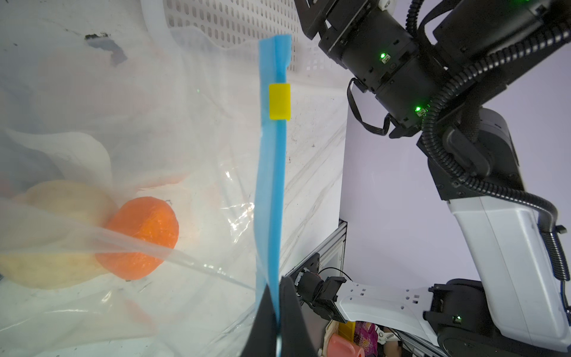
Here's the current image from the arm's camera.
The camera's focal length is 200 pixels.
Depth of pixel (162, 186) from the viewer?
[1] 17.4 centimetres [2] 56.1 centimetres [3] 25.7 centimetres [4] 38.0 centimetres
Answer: [3] 25.7 centimetres
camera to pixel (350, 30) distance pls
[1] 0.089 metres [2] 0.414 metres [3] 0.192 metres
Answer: [3] 0.192 metres
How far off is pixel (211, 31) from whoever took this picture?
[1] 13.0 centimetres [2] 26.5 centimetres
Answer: [2] 26.5 centimetres
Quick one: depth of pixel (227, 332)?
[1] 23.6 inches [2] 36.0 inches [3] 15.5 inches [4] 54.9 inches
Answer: [3] 15.5 inches
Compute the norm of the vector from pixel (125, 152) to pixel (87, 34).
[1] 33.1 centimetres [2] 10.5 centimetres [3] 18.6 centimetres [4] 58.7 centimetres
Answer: [2] 10.5 centimetres
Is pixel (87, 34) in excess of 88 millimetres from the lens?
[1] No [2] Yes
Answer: [2] Yes
